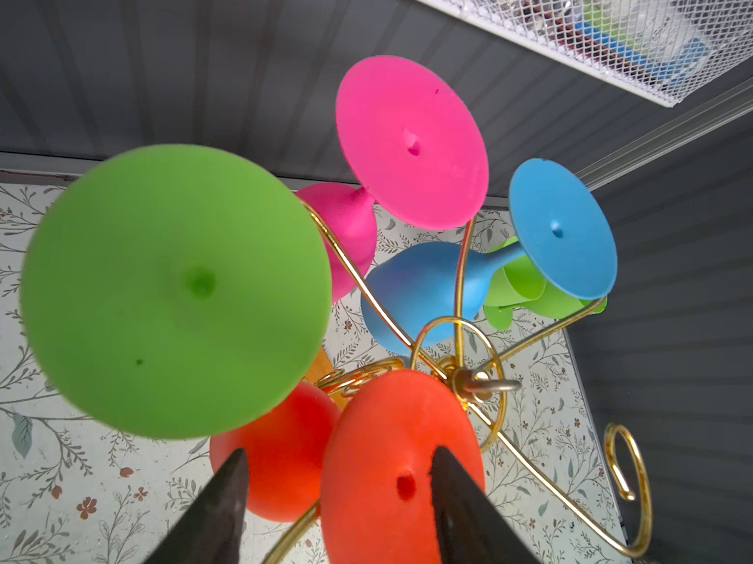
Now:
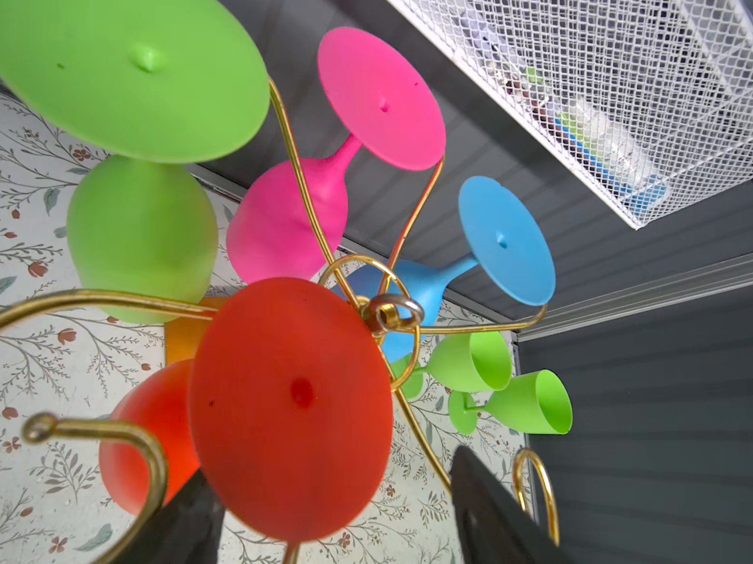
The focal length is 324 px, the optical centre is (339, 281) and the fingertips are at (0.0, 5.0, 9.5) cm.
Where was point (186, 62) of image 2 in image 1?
[232, 254]
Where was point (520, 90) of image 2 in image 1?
[538, 11]
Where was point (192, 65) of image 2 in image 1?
[239, 253]
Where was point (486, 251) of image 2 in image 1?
[539, 251]
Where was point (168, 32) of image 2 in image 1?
[200, 227]
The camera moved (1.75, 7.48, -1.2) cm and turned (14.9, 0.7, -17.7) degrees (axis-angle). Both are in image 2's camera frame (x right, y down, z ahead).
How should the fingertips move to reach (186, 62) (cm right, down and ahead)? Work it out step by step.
Same point in image 1: (232, 254)
Lens distortion: small
Without the rotation = (232, 254) rotated by (-14.9, -0.7, 17.7) degrees = (228, 305)
Parallax in y = 305 - 62 = 243 px
Pixels from centre = 305 - 281 = 24 px
Depth = (focal length * move down - pixels from centre * move ahead) / parallax = (324 * 7.48 - 24 * (-1.2)) / 243 = (2423.52 - (-28.8)) / 243 = 2452.32 / 243 = 10.1 cm
Right of the camera: about -4.8 cm
Down from the camera: about -6.4 cm
Offset = (right, down, depth) - fingertips = (-4.8, -6.4, 10.1) - (0.0, 5.0, 9.5) = (-4.8, -11.4, 0.6) cm
Would closing now pinch that exact spot? no
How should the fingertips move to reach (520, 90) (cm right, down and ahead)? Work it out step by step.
Same point in image 1: (538, 11)
Lens distortion: small
Without the rotation = (538, 11) rotated by (-14.9, -0.7, 17.7) degrees = (557, 189)
Parallax in y = 189 - 90 = 99 px
Pixels from centre = 189 - 281 = -92 px
Depth = (focal length * move down - pixels from centre * move ahead) / parallax = (324 * 7.48 - (-92) * (-1.2)) / 99 = (2423.52 - 110.4) / 99 = 2313.12 / 99 = 23.4 cm
Right of the camera: about 13.2 cm
Down from the camera: about -13.0 cm
Offset = (right, down, depth) - fingertips = (13.2, -13.0, 23.4) - (0.0, 5.0, 9.5) = (13.2, -18.0, 13.9) cm
Would closing now pinch that exact spot? no
